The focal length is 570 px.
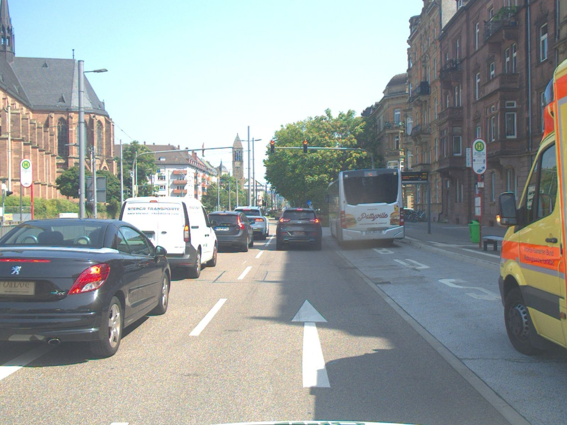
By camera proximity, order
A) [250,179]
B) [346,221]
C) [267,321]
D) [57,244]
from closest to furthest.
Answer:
[57,244], [267,321], [346,221], [250,179]

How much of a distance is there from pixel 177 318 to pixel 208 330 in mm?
1088

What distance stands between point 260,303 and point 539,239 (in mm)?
5099

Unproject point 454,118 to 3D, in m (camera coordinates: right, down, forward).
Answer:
(13.14, -6.94, 43.90)

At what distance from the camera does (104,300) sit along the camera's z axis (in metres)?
5.67

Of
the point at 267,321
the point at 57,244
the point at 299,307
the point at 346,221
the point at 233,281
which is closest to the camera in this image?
the point at 57,244

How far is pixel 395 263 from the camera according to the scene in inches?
637

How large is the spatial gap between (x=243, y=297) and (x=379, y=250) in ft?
38.8

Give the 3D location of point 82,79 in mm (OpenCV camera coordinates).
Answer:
(-10472, -6605, 29807)

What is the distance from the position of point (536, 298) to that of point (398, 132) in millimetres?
72468

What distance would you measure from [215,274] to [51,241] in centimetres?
830

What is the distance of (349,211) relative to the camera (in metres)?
22.5

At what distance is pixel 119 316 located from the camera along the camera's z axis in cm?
625

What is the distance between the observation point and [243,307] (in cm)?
920

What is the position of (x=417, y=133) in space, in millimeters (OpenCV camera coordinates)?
(13043, -7339, 55560)

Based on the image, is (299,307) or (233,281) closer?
(299,307)

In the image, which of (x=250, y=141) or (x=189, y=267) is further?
(x=250, y=141)

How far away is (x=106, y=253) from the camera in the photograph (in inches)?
233

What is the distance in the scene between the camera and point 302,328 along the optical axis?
24.8 feet

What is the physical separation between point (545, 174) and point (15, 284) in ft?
17.3

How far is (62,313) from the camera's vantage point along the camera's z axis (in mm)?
5607

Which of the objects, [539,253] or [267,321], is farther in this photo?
[267,321]

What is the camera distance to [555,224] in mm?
5143
